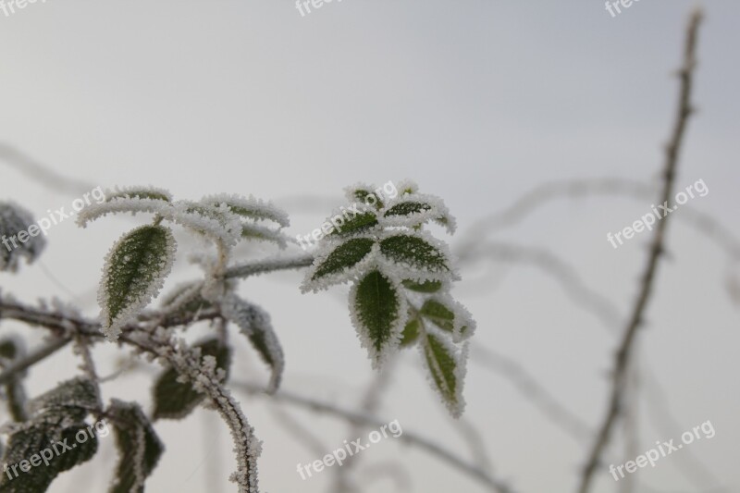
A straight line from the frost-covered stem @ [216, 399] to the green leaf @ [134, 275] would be 42 millimetres long.
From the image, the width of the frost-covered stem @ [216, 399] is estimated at 6 millimetres.
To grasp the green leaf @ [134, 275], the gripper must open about 17 millimetres.
